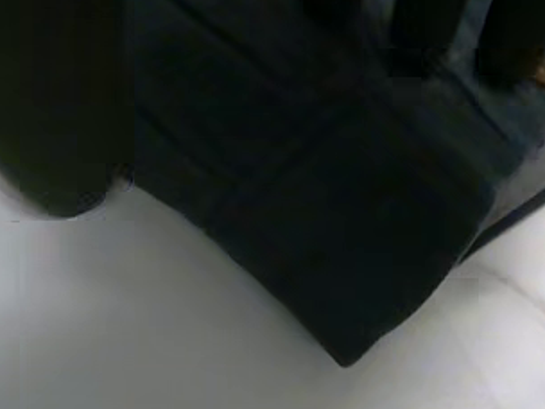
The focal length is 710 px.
Which is further into the scene, the spot at pixel column 302, row 330 or the spot at pixel column 522, row 339? Use a full sentence.

Comparing the spot at pixel column 302, row 330 with the spot at pixel column 522, row 339, the object at greater depth is the spot at pixel column 522, row 339.

What's the camera's distance to the spot at pixel column 479, row 257 (mm)? Roughly is fine. Use a full sentence.

The range from the camera to the spot at pixel column 479, row 257 is 192mm.

camera to the spot at pixel column 103, row 327 distance pls
In mm, please. Roughly is fine. Use a full sentence.

Measured from the camera, the spot at pixel column 103, row 327 is 134mm away.

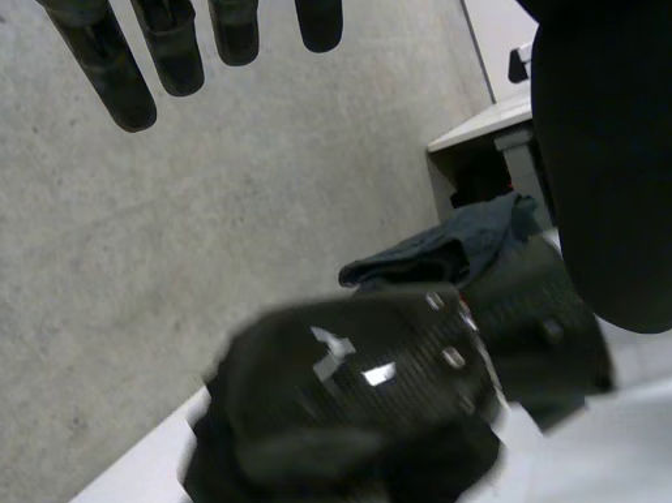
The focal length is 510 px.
Which is further into the scene, the spot at pixel column 338, row 59 or the spot at pixel column 290, row 160? Use a full sentence.

Comparing the spot at pixel column 338, row 59 with the spot at pixel column 290, row 160, the object at greater depth is the spot at pixel column 338, row 59.

What's the camera's distance to the spot at pixel column 81, row 481 (mm)? Roughly is fine. Use a full sentence.

The range from the camera to the spot at pixel column 81, row 481 is 644mm.

camera to the spot at pixel column 325, row 244 distance pls
In mm, please. Roughly is fine. Use a full sentence.

Measured from the camera, the spot at pixel column 325, row 244 is 1179mm away.

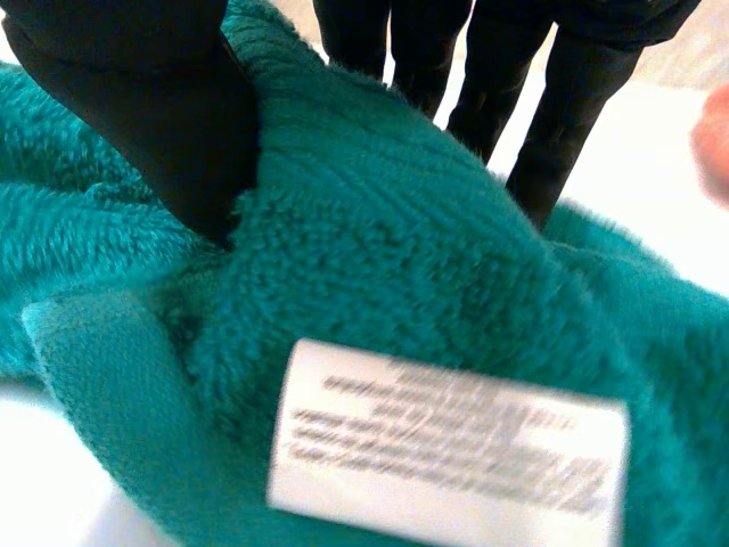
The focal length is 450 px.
Which is further into the scene, the spot at pixel column 722, row 141 or the spot at pixel column 670, row 71? Use a full sentence.

Comparing the spot at pixel column 722, row 141 with the spot at pixel column 670, row 71, the object at greater depth is the spot at pixel column 670, row 71.

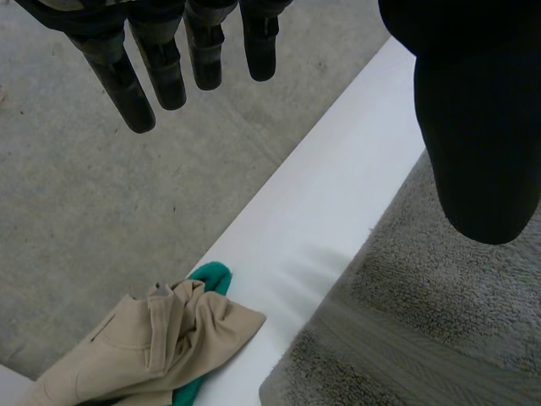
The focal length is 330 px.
Which is further into the scene, the spot at pixel column 337, row 105 or the towel at column 440, row 321? Use a full sentence.

Comparing the spot at pixel column 337, row 105 with the towel at column 440, row 321, the object at greater depth is the spot at pixel column 337, row 105.

